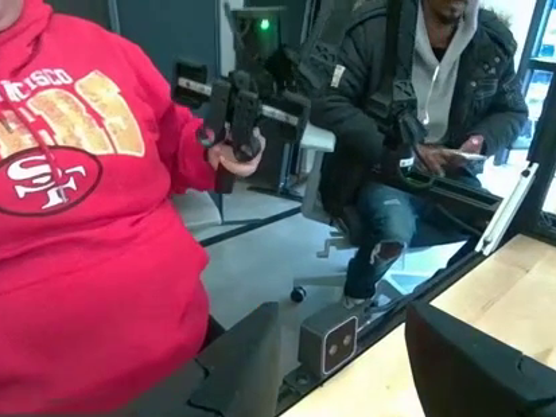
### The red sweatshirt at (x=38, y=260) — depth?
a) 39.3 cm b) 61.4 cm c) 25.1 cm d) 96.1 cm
a)

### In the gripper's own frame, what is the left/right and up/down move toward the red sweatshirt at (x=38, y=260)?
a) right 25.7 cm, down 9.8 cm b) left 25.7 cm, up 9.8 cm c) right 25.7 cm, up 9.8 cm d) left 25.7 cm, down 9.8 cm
d)

